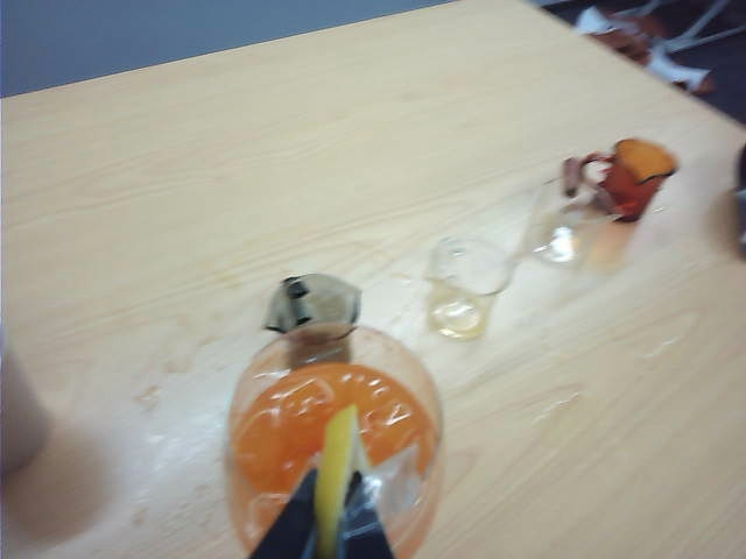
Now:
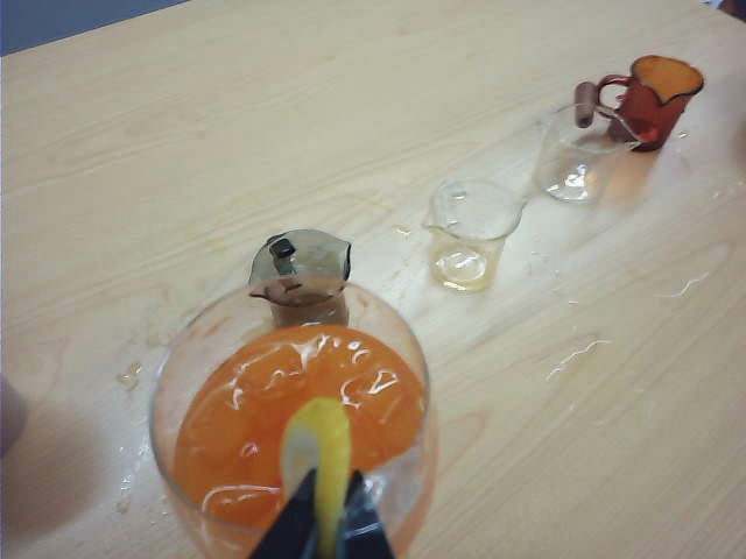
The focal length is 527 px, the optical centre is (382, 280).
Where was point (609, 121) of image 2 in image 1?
[592, 194]
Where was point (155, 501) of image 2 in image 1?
[168, 517]
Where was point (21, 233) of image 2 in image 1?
[50, 258]
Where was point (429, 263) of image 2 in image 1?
[427, 311]
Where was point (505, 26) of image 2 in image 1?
[502, 100]
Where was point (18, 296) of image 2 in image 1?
[44, 317]
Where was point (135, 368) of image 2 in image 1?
[154, 391]
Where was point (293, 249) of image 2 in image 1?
[306, 291]
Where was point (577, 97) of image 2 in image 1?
[564, 171]
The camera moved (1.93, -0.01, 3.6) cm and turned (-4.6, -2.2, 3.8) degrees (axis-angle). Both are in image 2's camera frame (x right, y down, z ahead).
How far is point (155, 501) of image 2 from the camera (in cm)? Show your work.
Match in image 1: (168, 517)
Lens distortion: small
Corrected for the turn = (168, 517) rotated by (4.6, 2.2, -3.8) degrees = (212, 477)
Shift in x = 212 - 155 = 57 px
Pixels from centre = 212 - 382 = -170 px
Depth = (focal length × move right - pixels from centre × move ahead) / shift = (527 × 1.93 - (-170) × 3.6) / 57 = (1017.11 - (-612)) / 57 = 1629.11 / 57 = 28.6 cm
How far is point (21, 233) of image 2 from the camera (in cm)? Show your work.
Match in image 1: (50, 258)
Lens distortion: small
Corrected for the turn = (50, 258) rotated by (4.6, 2.2, -3.8) degrees = (74, 237)
Shift in x = 74 - 21 = 53 px
Pixels from centre = 74 - 382 = -308 px
Depth = (focal length × move right - pixels from centre × move ahead) / shift = (527 × 1.93 - (-308) × 3.6) / 53 = (1017.11 - (-1108.8)) / 53 = 2125.91 / 53 = 40.1 cm
